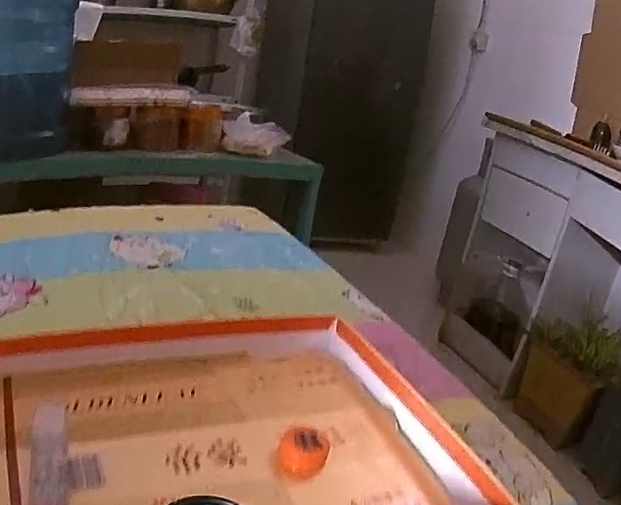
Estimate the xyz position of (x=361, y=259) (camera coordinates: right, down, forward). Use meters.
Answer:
(0.221, 0.024, 2.401)

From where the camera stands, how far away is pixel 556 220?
1.377m

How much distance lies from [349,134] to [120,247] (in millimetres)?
1814

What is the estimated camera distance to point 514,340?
61.65 inches

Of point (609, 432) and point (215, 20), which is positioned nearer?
point (609, 432)

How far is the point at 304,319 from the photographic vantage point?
43.7 centimetres

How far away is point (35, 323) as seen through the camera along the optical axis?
0.412 m

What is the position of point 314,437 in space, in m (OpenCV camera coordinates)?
(0.003, 0.110, 0.314)

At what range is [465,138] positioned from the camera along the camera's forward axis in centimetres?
233.5

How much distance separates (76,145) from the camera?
1083 mm

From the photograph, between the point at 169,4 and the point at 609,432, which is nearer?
the point at 609,432

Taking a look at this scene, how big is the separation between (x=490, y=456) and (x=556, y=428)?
112.9 cm

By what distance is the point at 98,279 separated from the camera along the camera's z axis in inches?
20.00

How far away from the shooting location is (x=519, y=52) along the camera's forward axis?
6.743 feet

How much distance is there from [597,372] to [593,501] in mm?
328

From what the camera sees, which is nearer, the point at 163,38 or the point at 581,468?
the point at 581,468

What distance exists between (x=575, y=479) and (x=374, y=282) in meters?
1.137

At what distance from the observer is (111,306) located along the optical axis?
45.7 cm

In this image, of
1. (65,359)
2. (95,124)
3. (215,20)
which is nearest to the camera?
(65,359)

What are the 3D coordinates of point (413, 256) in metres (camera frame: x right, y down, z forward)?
(0.491, 0.003, 2.596)

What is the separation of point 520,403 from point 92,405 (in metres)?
1.374

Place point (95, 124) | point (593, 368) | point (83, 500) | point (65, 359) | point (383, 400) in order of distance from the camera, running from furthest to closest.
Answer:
point (593, 368)
point (95, 124)
point (383, 400)
point (65, 359)
point (83, 500)

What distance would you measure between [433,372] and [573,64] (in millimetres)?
1861
